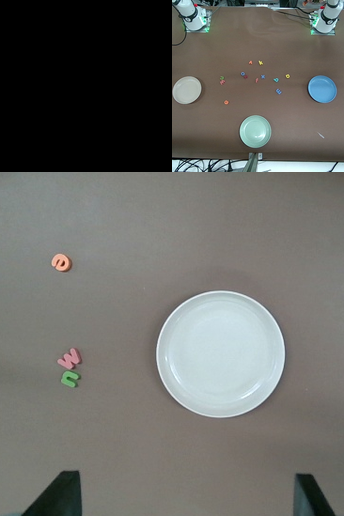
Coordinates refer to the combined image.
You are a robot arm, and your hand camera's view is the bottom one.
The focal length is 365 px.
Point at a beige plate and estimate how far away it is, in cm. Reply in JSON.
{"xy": [221, 353], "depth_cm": 58.2}
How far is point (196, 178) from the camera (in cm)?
54.9
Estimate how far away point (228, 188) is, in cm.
55.1
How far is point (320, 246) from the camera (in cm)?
56.3
